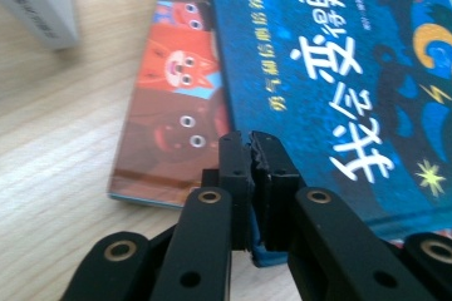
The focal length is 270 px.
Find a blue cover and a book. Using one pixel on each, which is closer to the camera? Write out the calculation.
Blue cover: pixel (353, 74), depth: about 13.8 cm
Book: pixel (176, 124), depth: about 11.8 cm
Depths: 11.8 < 13.8
Closer to the camera: book
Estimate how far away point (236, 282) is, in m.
0.126
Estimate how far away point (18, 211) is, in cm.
11.1
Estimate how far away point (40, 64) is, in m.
0.129
